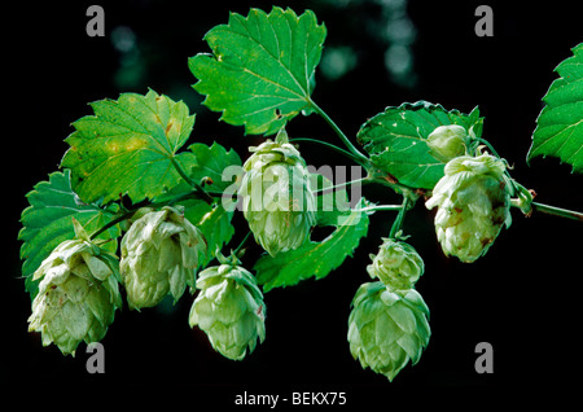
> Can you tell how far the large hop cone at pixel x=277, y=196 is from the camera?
0.300 metres
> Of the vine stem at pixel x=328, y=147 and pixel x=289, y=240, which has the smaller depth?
Pixel x=289, y=240
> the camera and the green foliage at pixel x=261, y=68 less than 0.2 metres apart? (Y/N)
N
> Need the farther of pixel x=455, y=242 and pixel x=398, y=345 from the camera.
Pixel x=398, y=345
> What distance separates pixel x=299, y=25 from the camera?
0.368 metres
